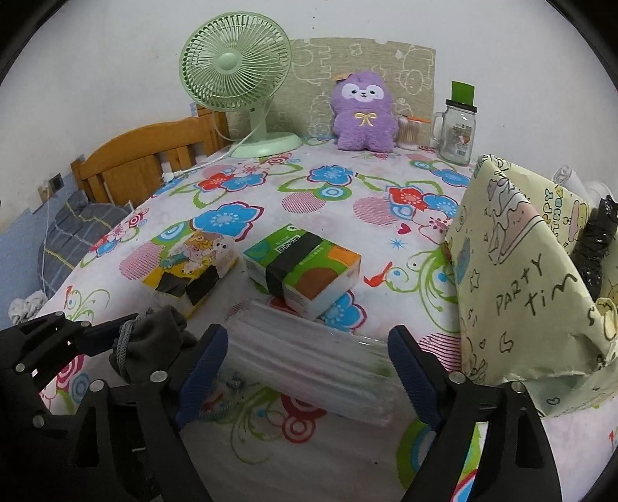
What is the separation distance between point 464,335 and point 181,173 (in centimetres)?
51.9

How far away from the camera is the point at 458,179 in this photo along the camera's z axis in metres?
0.336

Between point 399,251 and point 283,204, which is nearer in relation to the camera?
point 399,251

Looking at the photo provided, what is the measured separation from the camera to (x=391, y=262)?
0.622 feet

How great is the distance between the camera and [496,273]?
0.300 ft

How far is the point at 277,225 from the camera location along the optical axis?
0.795 feet

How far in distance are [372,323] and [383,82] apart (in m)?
0.546

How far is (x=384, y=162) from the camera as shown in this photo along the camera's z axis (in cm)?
38.8

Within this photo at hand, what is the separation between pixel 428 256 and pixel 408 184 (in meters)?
0.165

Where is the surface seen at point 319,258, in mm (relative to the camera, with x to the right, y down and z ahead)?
(8, -4, 160)

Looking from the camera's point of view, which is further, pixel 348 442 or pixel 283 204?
pixel 283 204

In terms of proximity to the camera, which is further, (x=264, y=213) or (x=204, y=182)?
(x=204, y=182)

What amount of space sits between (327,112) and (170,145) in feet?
1.613

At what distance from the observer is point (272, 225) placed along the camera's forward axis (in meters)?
0.243

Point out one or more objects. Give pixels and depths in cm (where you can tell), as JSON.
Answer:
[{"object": "clear plastic pack", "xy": [313, 363]}, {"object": "paper-wrapped box", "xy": [532, 278]}, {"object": "floral tablecloth", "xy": [328, 192], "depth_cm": 29.2}]

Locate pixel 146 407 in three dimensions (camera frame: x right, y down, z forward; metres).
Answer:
(-0.048, 0.043, 0.050)

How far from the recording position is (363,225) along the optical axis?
234 millimetres

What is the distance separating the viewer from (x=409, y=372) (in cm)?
8.0
